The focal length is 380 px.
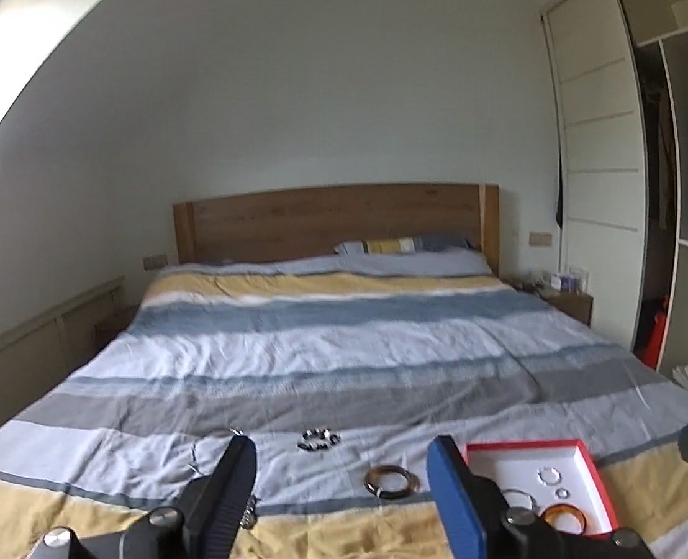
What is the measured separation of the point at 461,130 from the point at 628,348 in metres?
1.505

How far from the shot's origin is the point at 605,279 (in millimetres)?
1730

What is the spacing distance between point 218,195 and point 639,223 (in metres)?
2.228

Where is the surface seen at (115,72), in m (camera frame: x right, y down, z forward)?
(-1.412, -1.382, 1.844)

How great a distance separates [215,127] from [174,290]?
1016mm

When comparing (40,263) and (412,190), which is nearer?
(40,263)

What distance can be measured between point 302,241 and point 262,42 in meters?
1.259

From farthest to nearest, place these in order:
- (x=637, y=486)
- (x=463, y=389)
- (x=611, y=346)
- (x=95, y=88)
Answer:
(x=95, y=88) > (x=611, y=346) > (x=463, y=389) > (x=637, y=486)

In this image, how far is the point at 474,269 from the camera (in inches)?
71.84

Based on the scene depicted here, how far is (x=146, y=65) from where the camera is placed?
1.875 meters

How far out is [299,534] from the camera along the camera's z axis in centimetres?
40.8

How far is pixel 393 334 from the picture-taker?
44.55 inches

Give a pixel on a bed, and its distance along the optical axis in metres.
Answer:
(348,359), 0.960 metres

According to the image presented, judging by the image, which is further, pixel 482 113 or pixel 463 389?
pixel 482 113

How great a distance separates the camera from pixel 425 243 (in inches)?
79.88

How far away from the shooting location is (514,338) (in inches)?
40.59

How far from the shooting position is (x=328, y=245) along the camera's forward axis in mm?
2094

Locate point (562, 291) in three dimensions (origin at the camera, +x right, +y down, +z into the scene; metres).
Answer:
(1.241, 0.026, 1.928)
